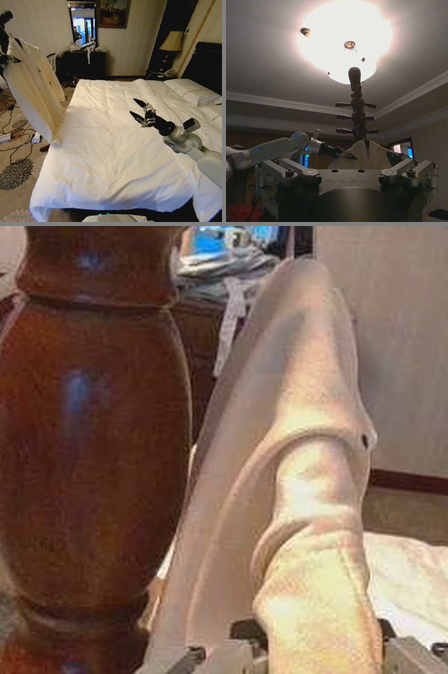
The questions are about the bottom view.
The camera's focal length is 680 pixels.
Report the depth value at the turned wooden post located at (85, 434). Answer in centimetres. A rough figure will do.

25 cm

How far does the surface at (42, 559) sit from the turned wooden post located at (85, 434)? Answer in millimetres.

57 mm

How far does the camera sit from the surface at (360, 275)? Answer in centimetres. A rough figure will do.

331 cm

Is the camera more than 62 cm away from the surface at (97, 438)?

no

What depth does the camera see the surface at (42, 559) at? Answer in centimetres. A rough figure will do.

27 cm

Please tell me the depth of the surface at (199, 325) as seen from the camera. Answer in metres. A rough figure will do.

2.85 m

